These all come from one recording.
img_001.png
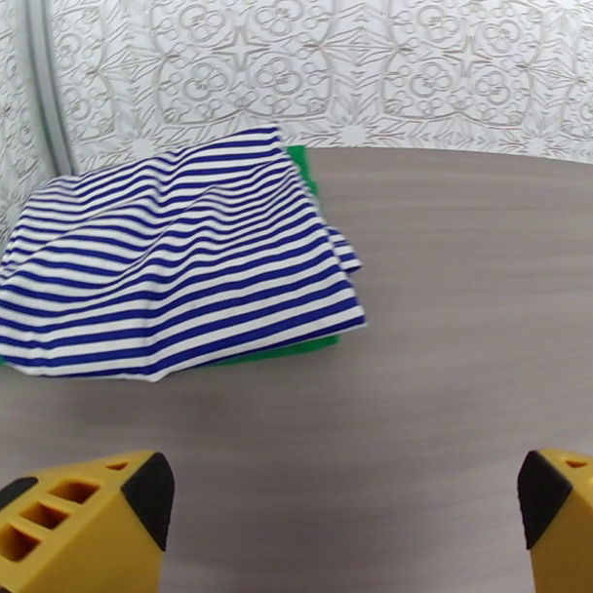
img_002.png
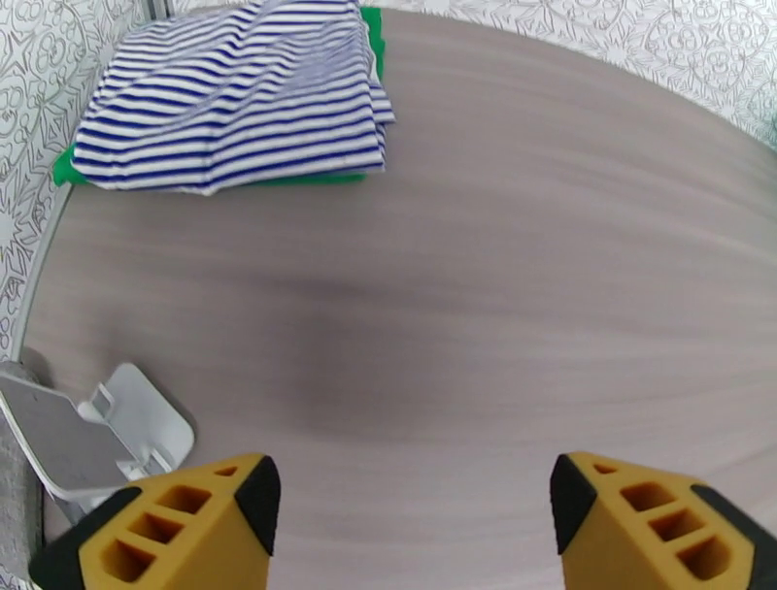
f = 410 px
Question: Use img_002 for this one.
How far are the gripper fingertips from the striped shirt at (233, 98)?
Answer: 273 mm

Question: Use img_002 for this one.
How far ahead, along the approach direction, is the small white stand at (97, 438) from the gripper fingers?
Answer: 46 mm

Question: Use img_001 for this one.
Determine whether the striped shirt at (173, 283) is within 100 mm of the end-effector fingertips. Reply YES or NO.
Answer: NO

